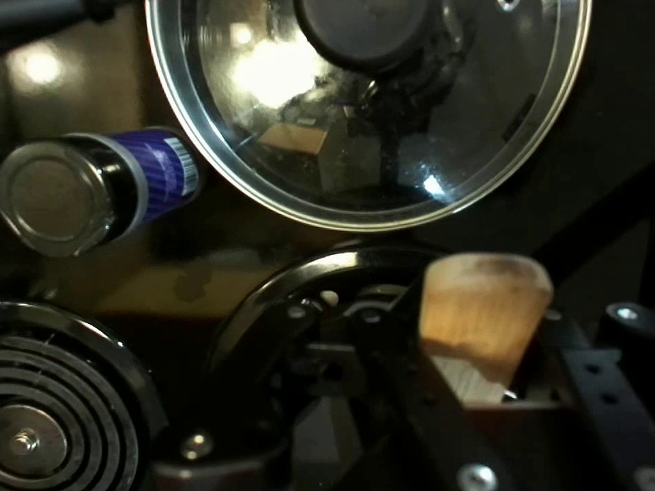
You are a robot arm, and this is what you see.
the spot at pixel x=545, y=127 camera depth = 24.3 centimeters
lens-to-spot at pixel x=259, y=180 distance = 28.5 centimeters
measured distance the spot at pixel x=269, y=374 to the purple-labelled bottle at x=100, y=187 = 12.2 centimeters
the purple-labelled bottle at x=100, y=187 camera range = 19.0 centimeters
the spot at pixel x=269, y=374 vs the spot at pixel x=297, y=226 nearer camera = the spot at pixel x=269, y=374
straight-line distance the spot at pixel x=109, y=202 to the spot at pixel x=545, y=127 = 20.0 centimeters
